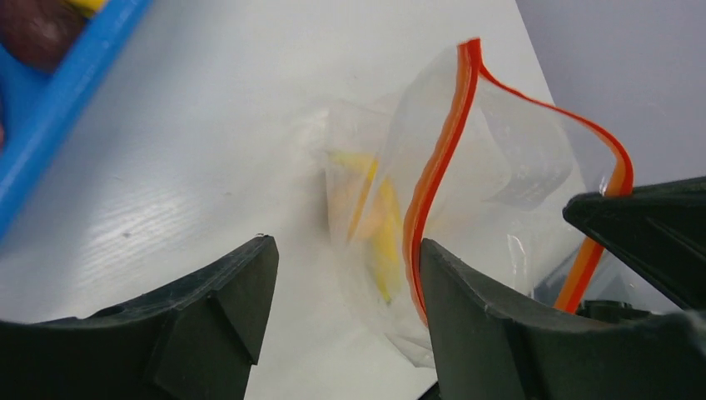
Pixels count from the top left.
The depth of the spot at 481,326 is 73 mm.
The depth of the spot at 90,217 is 291 mm.
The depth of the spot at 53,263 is 276 mm.
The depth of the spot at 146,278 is 304 mm.
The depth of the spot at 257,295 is 125 mm.
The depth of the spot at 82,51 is 197 mm.
